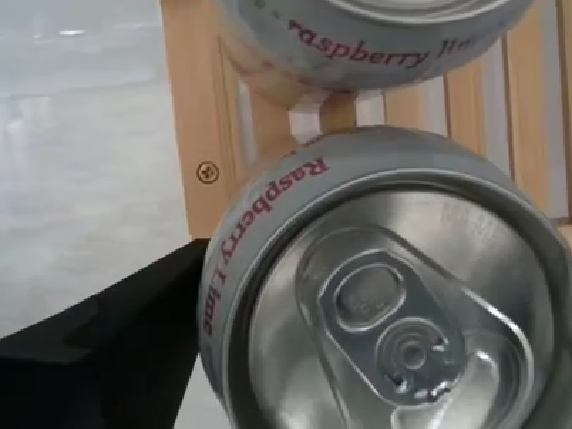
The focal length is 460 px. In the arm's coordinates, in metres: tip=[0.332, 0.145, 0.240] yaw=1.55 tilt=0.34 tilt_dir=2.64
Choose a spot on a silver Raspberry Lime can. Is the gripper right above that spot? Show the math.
Silver Raspberry Lime can: pixel (392, 301)
Going straight down, the gripper lands at: (352, 257)
Offset right in the picture ≈ -0.004 m
Offset up in the picture ≈ 0.003 m
Picture right, in the arm's axes = (cos(yaw), sin(yaw)) = (cos(1.55), sin(1.55)) = (0.021, 1.000)
Picture up, in the arm's axes = (-sin(yaw), cos(yaw)) = (-1.000, 0.021)
Move = offset right × picture right + offset up × picture up = -0.004 × (0.021, 1.000) + 0.003 × (-1.000, 0.021) = (-0.003, -0.004) m
New position = tip + move = (0.332, 0.145) + (-0.003, -0.004) = (0.329, 0.141) m
Length of the move = √((-0.003)² + (-0.004)²) = 0.005 m
Lined up (within 0.02 m)? 0.005 < 0.02, so yes
